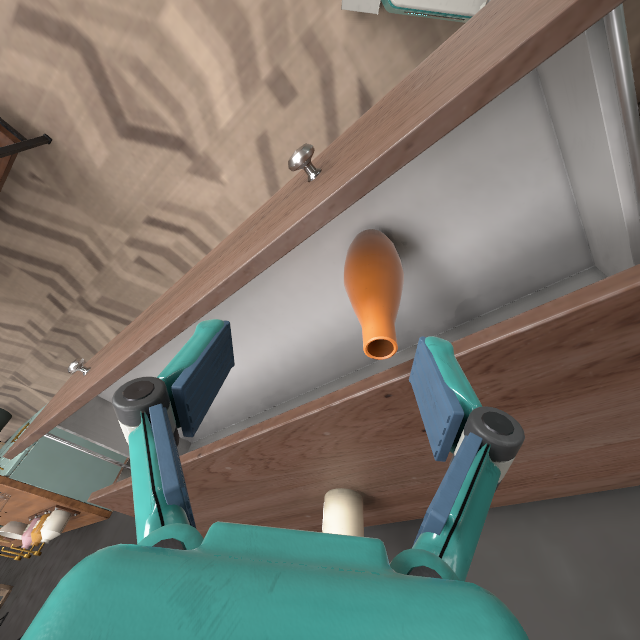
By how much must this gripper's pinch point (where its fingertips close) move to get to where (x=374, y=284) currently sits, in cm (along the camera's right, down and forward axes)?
(6.2, -5.8, 22.0)

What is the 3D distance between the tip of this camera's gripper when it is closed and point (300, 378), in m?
0.60

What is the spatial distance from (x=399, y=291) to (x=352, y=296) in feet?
0.18

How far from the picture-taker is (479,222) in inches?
17.52

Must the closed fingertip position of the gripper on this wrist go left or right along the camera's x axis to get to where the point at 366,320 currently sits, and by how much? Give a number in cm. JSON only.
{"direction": "right", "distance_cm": 5.0}

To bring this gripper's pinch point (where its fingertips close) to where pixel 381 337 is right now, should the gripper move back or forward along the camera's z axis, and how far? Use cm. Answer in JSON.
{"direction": "forward", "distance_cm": 17.2}

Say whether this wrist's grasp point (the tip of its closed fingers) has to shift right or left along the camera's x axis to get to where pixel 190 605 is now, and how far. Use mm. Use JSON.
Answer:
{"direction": "left", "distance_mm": 18}

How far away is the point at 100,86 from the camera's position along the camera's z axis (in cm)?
110.9

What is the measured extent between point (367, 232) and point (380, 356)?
0.667ft

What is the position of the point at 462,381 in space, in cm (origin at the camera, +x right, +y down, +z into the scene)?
(5.0, 2.2, 10.7)

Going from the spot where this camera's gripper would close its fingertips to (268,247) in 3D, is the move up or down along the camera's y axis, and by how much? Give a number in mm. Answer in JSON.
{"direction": "up", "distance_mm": 84}

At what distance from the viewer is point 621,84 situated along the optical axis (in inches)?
9.24

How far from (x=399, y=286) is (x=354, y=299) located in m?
0.06

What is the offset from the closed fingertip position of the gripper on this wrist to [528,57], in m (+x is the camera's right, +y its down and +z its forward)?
(0.126, -0.176, 0.051)

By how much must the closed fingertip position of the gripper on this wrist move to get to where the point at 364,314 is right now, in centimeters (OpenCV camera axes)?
(4.9, -2.3, 20.7)

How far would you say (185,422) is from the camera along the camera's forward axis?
10.6 cm

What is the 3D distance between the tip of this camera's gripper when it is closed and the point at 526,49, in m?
0.22

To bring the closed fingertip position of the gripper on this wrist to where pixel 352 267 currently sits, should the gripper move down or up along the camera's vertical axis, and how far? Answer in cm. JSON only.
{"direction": "up", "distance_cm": 8.3}

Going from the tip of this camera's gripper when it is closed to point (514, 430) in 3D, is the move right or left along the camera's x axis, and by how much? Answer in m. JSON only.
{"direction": "right", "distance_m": 0.055}

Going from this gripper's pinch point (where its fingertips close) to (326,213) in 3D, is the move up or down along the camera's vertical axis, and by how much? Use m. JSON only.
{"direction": "up", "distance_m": 0.107}
